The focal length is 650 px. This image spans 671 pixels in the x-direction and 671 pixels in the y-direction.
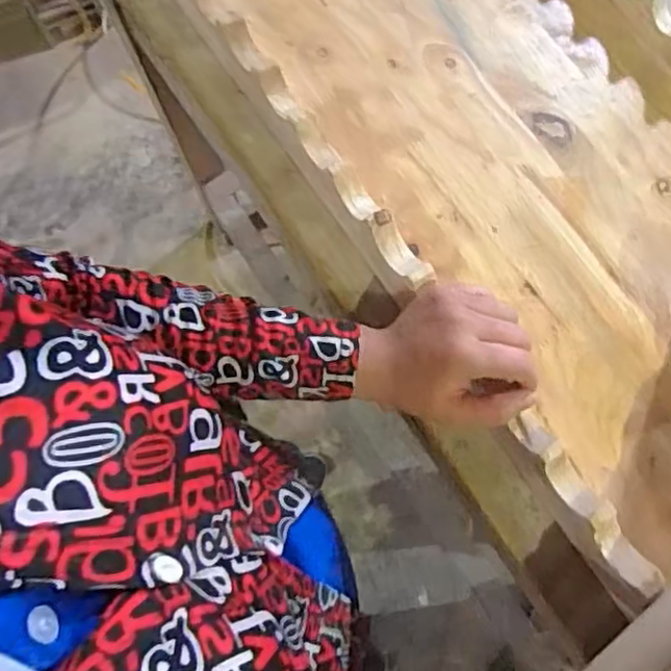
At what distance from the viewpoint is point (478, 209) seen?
512 millimetres

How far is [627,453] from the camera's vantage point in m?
0.452

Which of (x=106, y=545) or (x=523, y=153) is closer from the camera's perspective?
(x=106, y=545)

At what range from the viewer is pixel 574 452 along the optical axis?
1.496 feet

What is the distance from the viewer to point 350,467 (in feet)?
4.578

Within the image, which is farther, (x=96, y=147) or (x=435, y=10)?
(x=96, y=147)

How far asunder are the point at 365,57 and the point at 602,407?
1.163ft

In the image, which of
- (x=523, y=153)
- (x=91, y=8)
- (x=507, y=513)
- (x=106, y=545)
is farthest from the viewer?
(x=91, y=8)

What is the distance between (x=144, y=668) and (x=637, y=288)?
420mm

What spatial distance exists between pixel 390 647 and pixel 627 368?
1.079 m

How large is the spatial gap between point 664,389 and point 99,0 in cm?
152.9

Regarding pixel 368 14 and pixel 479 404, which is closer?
pixel 479 404

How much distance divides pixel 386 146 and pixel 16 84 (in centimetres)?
145.1

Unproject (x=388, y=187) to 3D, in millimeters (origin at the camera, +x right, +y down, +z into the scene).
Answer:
(48, -121, 519)

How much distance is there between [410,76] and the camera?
549 mm

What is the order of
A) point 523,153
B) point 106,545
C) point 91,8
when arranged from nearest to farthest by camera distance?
point 106,545 → point 523,153 → point 91,8

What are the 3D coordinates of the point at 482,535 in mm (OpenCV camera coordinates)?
(310, 399, 1312)

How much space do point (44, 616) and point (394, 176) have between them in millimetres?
389

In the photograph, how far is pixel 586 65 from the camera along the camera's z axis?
1.801 feet

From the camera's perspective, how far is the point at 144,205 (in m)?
1.582

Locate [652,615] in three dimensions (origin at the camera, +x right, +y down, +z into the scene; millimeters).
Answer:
(197, 171, 380)

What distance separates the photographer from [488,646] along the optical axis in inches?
51.00

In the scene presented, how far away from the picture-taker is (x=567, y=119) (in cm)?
53.5
